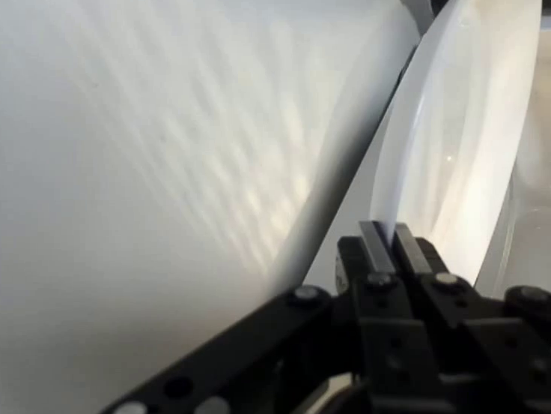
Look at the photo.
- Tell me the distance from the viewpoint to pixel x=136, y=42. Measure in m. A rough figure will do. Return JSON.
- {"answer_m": 0.22}
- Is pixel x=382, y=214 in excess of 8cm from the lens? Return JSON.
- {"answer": true}
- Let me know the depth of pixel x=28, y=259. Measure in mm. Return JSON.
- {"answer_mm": 208}
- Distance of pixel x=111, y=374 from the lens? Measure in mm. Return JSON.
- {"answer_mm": 252}
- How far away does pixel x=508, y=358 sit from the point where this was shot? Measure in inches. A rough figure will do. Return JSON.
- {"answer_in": 4}
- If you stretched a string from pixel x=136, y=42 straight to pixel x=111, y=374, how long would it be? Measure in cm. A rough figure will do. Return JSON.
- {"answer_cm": 16}
